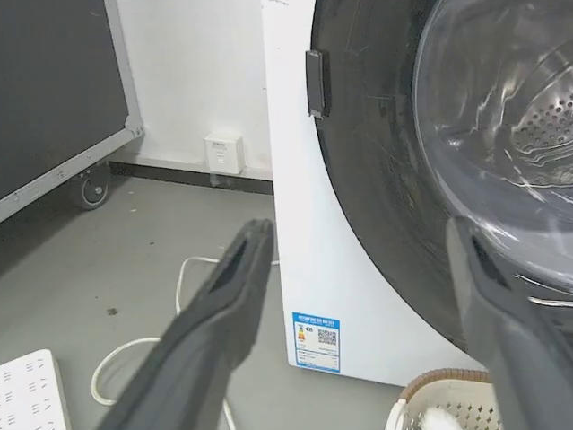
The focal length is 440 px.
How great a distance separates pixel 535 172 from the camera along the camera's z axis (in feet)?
1.407

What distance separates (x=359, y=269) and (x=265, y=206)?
65.7cm

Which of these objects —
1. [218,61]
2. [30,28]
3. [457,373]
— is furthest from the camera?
[218,61]

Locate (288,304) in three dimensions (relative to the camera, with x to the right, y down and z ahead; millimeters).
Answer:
(3, 121, 607)

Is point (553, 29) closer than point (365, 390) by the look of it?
Yes

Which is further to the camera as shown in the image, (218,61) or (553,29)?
(218,61)

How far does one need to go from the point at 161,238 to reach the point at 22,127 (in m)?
0.345

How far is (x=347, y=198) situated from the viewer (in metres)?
0.455

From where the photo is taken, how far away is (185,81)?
1.148m

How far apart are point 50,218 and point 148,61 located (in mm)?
458

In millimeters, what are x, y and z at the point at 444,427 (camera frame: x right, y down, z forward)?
(163, 224, 441)

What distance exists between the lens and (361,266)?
20.95 inches

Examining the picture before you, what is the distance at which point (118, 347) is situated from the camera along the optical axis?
792 millimetres

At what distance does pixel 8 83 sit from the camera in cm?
88.3

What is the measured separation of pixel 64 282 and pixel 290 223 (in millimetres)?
637

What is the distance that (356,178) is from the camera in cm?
44.0

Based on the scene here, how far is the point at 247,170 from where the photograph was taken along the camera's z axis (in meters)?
1.220

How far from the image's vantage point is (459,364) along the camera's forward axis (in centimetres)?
56.0

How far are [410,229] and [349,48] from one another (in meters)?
0.189

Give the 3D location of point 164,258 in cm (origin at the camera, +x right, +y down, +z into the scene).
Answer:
(-25.6, 9.3, 101.3)

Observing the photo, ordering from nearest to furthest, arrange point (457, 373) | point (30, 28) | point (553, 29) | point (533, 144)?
point (553, 29)
point (533, 144)
point (457, 373)
point (30, 28)

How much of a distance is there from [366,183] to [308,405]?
1.231 feet

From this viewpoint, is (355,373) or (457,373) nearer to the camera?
(457,373)
